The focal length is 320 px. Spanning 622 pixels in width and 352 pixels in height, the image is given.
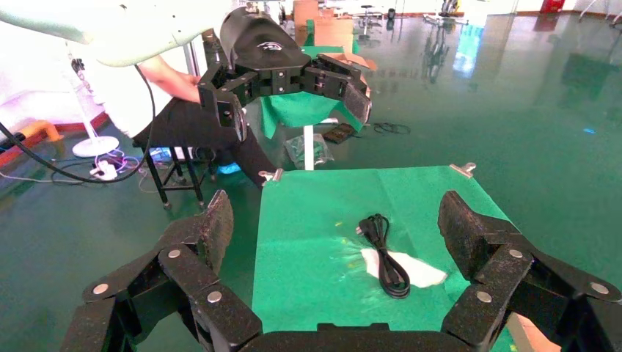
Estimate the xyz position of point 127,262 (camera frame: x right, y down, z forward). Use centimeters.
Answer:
(-91.7, 40.9, 157.4)

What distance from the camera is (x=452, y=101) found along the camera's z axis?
10.237 ft

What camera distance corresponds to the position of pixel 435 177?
92.0 cm

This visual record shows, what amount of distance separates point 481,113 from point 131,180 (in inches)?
115.06

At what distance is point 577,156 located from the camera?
2.27 m

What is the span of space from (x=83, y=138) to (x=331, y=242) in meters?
2.77

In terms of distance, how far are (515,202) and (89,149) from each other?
9.621 ft

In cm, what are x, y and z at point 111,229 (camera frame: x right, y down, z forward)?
(-112.1, 27.5, 176.2)

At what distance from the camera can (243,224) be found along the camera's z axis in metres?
1.76

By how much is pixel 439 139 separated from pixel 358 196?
191.7 centimetres

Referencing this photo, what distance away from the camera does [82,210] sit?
6.214 ft

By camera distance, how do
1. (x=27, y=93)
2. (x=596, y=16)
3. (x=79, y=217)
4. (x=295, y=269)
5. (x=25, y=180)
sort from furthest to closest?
1. (x=596, y=16)
2. (x=27, y=93)
3. (x=25, y=180)
4. (x=79, y=217)
5. (x=295, y=269)

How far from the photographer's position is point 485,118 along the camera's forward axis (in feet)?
9.19

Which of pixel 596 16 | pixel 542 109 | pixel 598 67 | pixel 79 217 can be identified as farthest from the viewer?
pixel 596 16

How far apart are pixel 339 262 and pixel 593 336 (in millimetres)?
591

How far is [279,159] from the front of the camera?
2360mm

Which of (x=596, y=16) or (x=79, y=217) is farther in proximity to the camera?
(x=596, y=16)

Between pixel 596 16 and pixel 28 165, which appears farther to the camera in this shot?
pixel 596 16

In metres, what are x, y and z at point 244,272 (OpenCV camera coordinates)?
(-0.320, 0.434, 1.494)

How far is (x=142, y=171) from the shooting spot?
2.23 m

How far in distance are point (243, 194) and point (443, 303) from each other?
1.55m

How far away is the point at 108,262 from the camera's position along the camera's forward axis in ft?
5.14

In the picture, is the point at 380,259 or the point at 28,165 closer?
the point at 380,259
